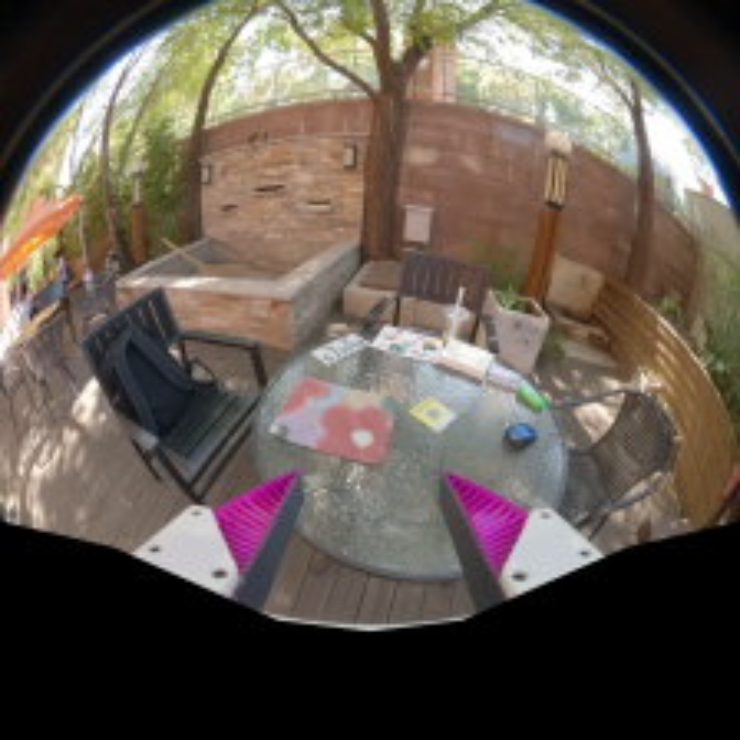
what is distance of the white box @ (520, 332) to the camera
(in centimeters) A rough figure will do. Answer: 187 centimeters.
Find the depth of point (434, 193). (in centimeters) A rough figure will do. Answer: 295 centimeters.
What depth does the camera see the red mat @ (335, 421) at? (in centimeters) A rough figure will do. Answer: 64 centimeters.
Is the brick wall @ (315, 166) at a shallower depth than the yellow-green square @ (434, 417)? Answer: Nope.
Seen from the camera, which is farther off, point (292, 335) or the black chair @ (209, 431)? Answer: Point (292, 335).
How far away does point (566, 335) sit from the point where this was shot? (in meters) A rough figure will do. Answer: 2.69 meters.
